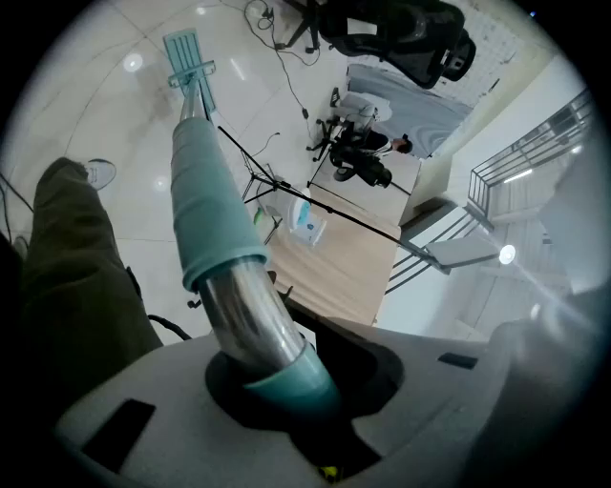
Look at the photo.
pixel (304, 254) depth: 1.45 meters
pixel (267, 202) camera distance: 1.15 meters
direct distance pixel (302, 115)–pixel (367, 307): 1.89 meters
pixel (425, 229) depth value: 2.29 meters
camera depth of pixel (350, 225): 1.57 meters
d(pixel (267, 202), pixel (330, 282)): 0.94 meters
pixel (302, 115) or pixel (367, 307) farther away: pixel (367, 307)
pixel (330, 282) range from camera: 1.37 meters
